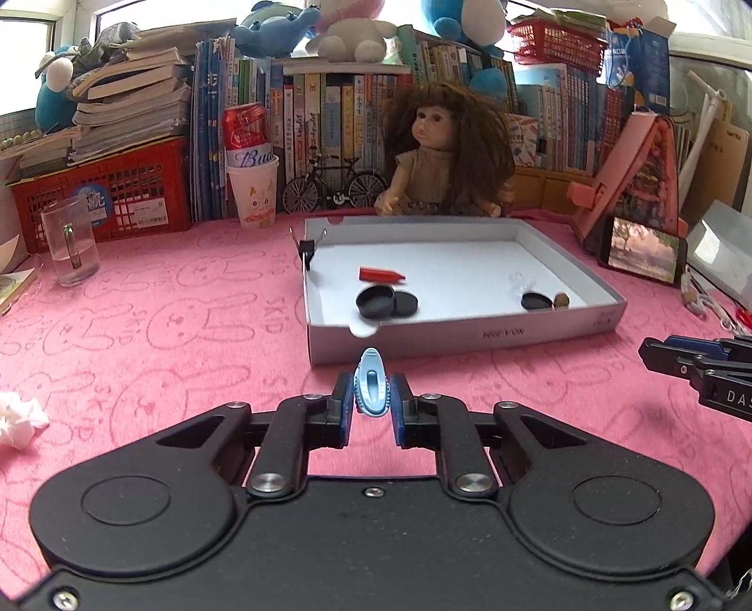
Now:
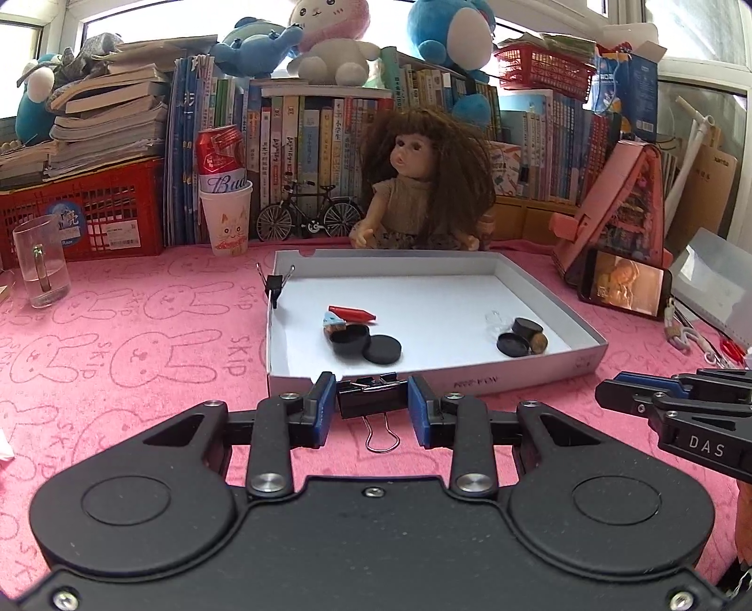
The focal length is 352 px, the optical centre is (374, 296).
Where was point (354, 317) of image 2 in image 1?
[384, 277]
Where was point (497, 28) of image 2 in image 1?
[509, 5]
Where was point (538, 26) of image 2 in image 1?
[549, 2]
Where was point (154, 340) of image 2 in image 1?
[190, 305]
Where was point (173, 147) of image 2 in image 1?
[198, 127]
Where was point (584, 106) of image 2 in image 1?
[597, 80]
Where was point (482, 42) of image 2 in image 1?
[496, 18]
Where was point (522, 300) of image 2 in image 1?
[544, 264]
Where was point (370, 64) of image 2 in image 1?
[387, 41]
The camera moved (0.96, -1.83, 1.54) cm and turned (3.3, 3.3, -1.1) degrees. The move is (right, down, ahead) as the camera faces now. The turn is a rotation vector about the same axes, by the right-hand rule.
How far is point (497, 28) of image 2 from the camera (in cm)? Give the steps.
In image 1: (509, 5)
Lens distortion: too large to triangulate
Depth by eye ≈ 59.6 cm
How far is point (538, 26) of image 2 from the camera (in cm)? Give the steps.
In image 1: (549, 2)
Lens distortion: too large to triangulate
Depth by eye ≈ 59.9 cm
